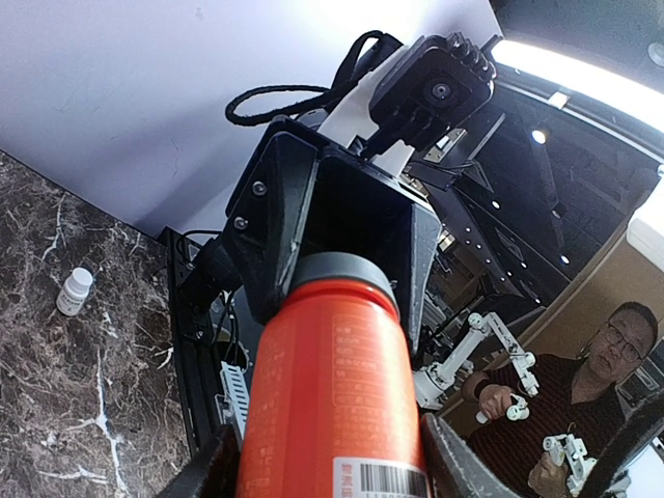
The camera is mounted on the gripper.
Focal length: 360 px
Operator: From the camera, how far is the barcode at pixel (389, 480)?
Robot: 6.4cm, roughly.
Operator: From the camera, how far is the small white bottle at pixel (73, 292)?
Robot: 34.7cm, roughly.
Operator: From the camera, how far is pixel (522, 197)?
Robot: 452.0cm, roughly.
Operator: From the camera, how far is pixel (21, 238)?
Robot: 36.8cm, roughly.
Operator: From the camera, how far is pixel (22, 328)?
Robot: 29.1cm, roughly.
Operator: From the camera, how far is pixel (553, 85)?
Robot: 51.0cm, roughly.
